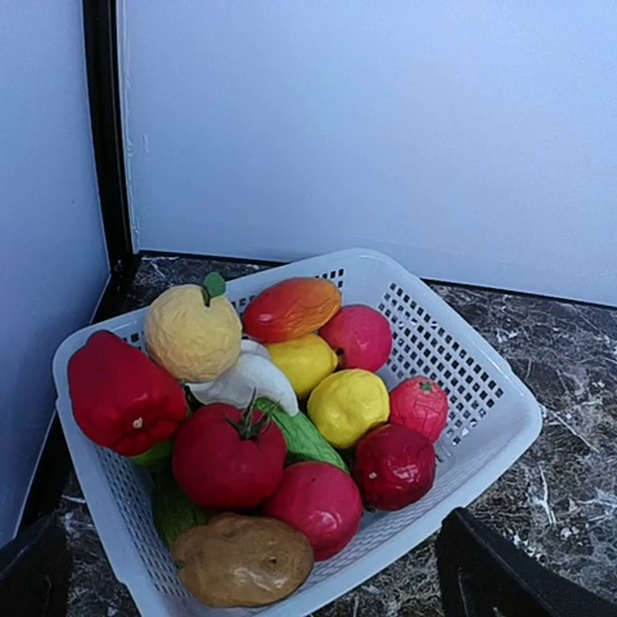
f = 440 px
1. The food at (237, 559), left or right of the fingertips, and how much (centimeters)?
0.7 cm to the left
2. After a 40 cm push forward along its pointing axis, is the end effector still shy of the white basket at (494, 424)?
A: No
B: Yes
A: No
3. What forward advance puts the fingertips level with the food at (237, 559)?
A: 4.9 cm
B: 8.2 cm
B: 8.2 cm
